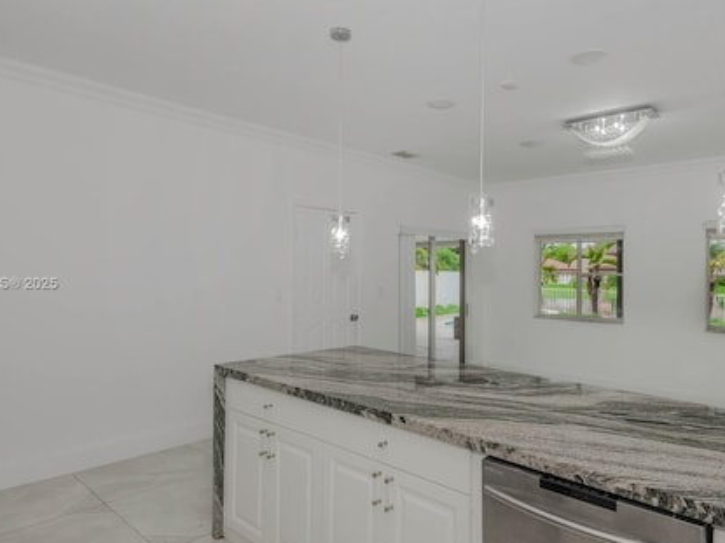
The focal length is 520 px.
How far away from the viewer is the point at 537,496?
56.6 inches

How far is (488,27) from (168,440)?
144 inches

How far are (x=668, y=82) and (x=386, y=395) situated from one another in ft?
9.58

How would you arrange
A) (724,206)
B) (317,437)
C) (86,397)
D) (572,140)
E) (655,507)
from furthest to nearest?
1. (572,140)
2. (86,397)
3. (317,437)
4. (724,206)
5. (655,507)

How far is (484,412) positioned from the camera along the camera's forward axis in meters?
1.85

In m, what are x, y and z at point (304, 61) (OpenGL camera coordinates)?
(-0.34, 1.28, -3.27)

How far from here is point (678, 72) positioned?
3235mm

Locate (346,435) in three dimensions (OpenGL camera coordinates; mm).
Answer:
(-56, -644, -2044)

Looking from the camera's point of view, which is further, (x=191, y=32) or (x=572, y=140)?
(x=572, y=140)

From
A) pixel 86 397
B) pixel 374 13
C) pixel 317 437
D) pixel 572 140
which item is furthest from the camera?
pixel 572 140

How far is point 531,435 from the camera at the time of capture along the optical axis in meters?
1.58

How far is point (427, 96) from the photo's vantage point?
12.5ft

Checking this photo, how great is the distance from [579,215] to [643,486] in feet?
19.0

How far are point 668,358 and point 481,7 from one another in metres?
4.90

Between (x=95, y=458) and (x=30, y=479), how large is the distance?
0.39 meters

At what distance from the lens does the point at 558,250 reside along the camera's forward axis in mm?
6770

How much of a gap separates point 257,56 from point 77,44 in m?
1.01

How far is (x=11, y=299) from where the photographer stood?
3472 millimetres

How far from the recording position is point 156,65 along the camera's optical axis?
11.2 feet

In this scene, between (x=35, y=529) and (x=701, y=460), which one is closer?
(x=701, y=460)

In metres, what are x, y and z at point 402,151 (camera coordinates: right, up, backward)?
(0.44, 1.26, -5.52)

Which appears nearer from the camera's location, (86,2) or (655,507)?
(655,507)

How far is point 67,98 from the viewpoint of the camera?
12.1ft
